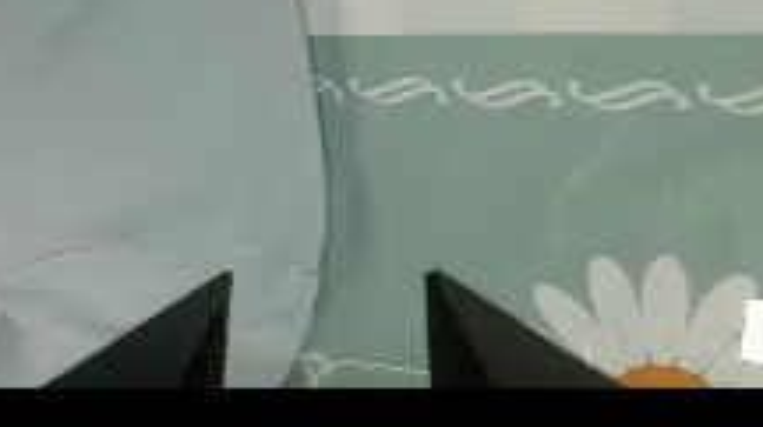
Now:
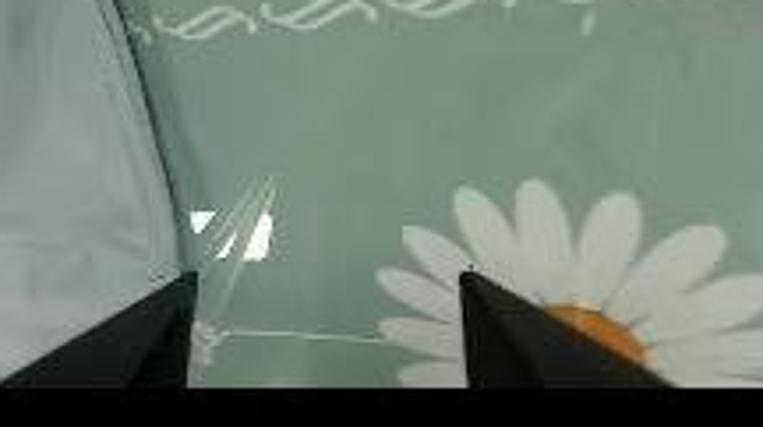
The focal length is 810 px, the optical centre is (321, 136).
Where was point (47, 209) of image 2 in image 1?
[195, 230]
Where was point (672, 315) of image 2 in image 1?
out of view
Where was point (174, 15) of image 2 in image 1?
[368, 79]
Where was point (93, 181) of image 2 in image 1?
[248, 211]
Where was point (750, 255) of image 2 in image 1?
out of view
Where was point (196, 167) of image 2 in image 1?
[352, 212]
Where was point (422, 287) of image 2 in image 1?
hidden
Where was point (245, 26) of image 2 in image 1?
[432, 98]
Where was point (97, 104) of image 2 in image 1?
[272, 144]
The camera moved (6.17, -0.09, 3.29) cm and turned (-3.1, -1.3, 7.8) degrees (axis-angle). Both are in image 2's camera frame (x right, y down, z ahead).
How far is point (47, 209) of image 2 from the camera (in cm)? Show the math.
Match in image 1: (195, 230)
Lens distortion: small
With the camera's turn undone = (195, 230) rotated by (3.1, 1.3, -7.8) degrees = (225, 201)
Parallax in x = 225 - 47 = 178 px
Pixels from centre = 225 - 321 = -96 px
Depth = (focal length · move right - pixels from centre · move ahead) / parallax = (810 · 6.17 - (-96) · 3.29) / 178 = (4997.7 - (-315.84)) / 178 = 5313.54 / 178 = 29.9 cm
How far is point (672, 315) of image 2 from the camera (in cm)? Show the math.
Match in image 1: out of view, so can't triangulate
Depth ≈ 22.9 cm
